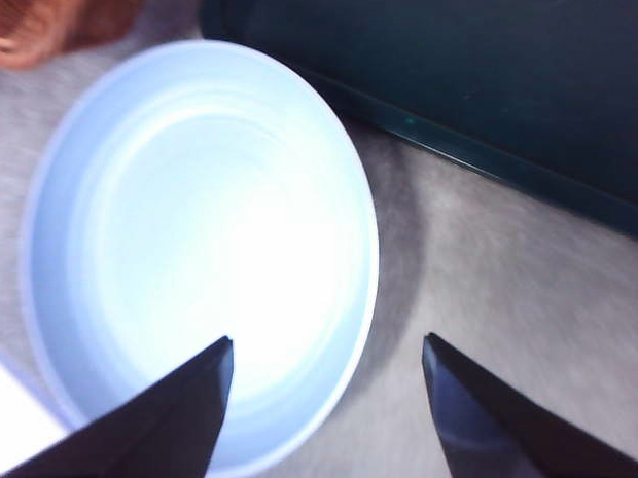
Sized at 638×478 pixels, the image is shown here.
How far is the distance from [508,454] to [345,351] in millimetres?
118

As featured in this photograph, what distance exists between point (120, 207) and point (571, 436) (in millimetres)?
248

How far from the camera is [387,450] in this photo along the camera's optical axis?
19.9 centimetres

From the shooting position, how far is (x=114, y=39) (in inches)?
10.11

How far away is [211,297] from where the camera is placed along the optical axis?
0.774ft

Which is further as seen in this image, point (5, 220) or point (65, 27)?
point (5, 220)

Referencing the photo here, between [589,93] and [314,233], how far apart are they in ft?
0.400

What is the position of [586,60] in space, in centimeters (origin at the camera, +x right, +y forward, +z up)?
(9.8, 17.0, 6.6)

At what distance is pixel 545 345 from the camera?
6.86 inches

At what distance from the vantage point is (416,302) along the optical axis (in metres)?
0.195

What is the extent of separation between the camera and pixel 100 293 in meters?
0.268

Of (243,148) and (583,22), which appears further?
(243,148)

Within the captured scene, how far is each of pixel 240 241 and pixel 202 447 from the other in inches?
5.43

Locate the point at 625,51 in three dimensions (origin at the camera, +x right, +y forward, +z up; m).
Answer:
(0.110, 0.165, 0.067)

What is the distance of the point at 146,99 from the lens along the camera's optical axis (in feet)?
0.790

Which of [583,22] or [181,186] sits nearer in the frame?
[583,22]

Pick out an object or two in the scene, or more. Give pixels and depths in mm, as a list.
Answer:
- plate (81,178): 257 mm

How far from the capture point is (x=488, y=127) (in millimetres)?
183
